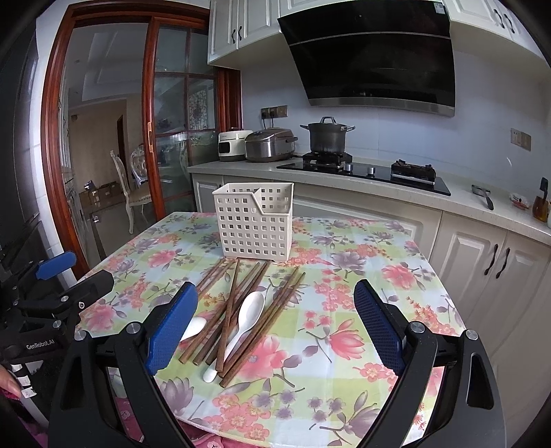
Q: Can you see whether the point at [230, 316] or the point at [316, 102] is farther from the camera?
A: The point at [316, 102], it's more distant.
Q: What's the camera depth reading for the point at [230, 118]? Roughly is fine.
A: That's 1.68 meters.
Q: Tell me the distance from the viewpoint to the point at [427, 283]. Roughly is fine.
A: Somewhere near 0.33 meters.
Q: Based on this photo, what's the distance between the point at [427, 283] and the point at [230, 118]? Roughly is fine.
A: That's roughly 1.87 meters.
